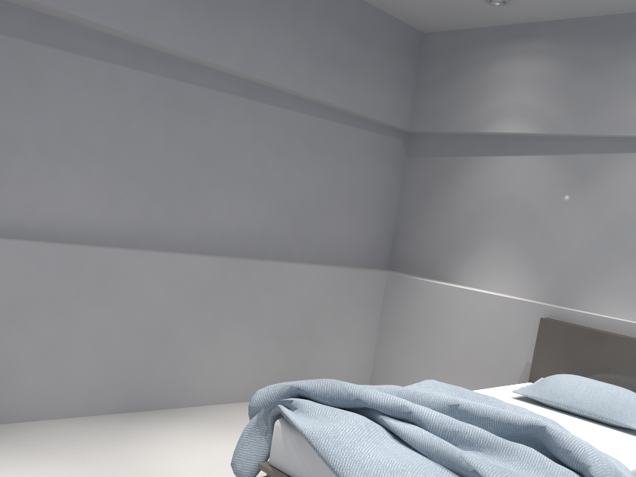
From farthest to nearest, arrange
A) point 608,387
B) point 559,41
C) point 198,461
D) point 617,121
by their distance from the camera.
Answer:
point 559,41 > point 617,121 > point 608,387 > point 198,461

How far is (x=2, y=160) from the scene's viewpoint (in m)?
3.18

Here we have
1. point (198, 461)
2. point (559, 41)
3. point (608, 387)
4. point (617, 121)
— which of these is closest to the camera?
point (198, 461)

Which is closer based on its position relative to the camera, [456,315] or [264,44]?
[264,44]

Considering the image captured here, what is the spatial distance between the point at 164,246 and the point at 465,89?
95.9 inches

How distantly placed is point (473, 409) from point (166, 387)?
1.92m

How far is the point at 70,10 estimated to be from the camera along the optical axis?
3148 mm

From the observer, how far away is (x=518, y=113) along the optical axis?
14.6ft

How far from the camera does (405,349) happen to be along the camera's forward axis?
4.76 m

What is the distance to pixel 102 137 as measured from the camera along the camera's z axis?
11.5 feet

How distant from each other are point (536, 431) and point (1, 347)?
246 centimetres

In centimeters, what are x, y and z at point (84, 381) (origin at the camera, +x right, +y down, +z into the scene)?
(-123, 75, 349)

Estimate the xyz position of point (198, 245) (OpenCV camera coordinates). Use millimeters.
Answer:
(-721, 45, 3997)

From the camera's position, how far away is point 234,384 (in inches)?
162

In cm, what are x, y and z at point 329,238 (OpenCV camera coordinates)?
(9, 0, 476)

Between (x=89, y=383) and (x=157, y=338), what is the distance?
0.43 metres

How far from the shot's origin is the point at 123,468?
2.93 meters

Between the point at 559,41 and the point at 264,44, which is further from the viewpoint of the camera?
the point at 559,41

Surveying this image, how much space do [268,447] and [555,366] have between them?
211cm

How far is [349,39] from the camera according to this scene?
14.8ft

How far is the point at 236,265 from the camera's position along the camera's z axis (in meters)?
4.02

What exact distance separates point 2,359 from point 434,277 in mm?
2962
